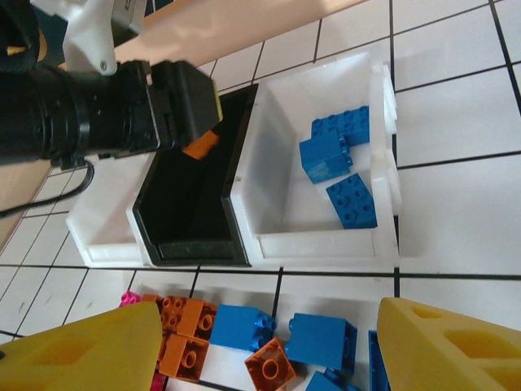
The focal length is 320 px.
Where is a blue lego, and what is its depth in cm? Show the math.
Location: (241, 327)
Edge pixels: (214, 322), (272, 333)
Apparent size = √((272 − 214)² + (333 − 322)²) = 59 px
True size ≈ 4.8 cm
Distance from the camera = focal length × true size ÷ apparent size = 320 × 4.8 ÷ 59 = 26.0 cm
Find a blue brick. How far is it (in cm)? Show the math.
Location: (322, 341)
Edge pixels: (291, 336), (355, 347)
Apparent size = √((355 − 291)² + (347 − 336)²) = 65 px
True size ≈ 4.6 cm
Distance from the camera = focal length × true size ÷ apparent size = 320 × 4.6 ÷ 65 = 22.6 cm
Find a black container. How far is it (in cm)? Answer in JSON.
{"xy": [183, 209], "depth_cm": 37.2}
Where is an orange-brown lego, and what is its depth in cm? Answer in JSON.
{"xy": [270, 370], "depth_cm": 23.6}
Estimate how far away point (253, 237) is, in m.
0.267
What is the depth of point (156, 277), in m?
0.371
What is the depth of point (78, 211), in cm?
38.9
